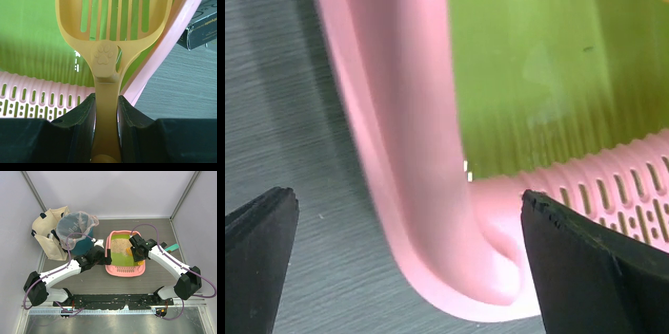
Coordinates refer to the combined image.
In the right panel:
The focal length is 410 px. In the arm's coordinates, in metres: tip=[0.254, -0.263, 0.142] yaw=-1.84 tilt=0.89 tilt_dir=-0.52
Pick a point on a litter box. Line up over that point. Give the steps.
Litter box: pixel (386, 52)
Going straight down, the gripper lands at: (383, 188)
Gap right in the picture ≈ -0.005 m
Gap up in the picture ≈ 0.055 m
Picture right, in the arm's axes = (cos(yaw), sin(yaw)) = (cos(-1.84), sin(-1.84)) = (-0.266, -0.964)
Picture up, in the arm's axes = (-sin(yaw), cos(yaw)) = (0.964, -0.266)
Move = gap right × picture right + gap up × picture up = -0.005 × (-0.266, -0.964) + 0.055 × (0.964, -0.266) = (0.054, -0.010) m
New position = tip + move = (0.254, -0.263) + (0.054, -0.010) = (0.308, -0.273) m
Distance to move = √(0.054² + (-0.010)²) = 0.055 m
Lined up before moving (within 0.02 m)? 0.055 ≥ 0.02, so no
